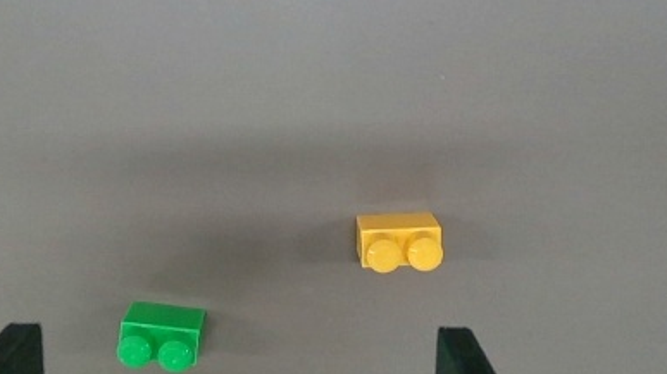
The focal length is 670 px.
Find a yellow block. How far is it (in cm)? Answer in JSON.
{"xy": [400, 243], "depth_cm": 51.6}
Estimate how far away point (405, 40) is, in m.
0.533
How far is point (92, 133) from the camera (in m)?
0.544
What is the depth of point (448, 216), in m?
0.552
